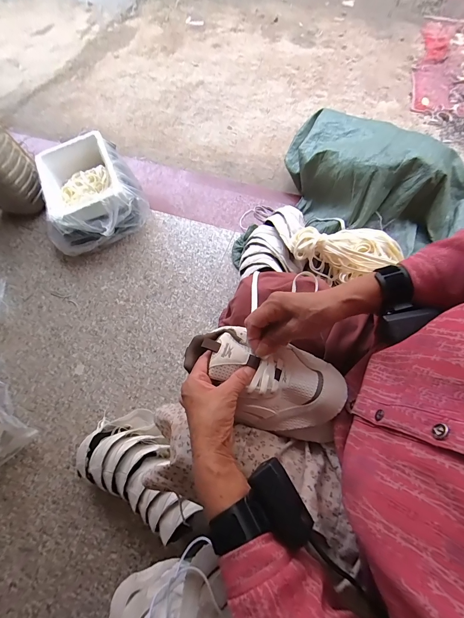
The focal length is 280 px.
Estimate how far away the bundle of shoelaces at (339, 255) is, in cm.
73.5
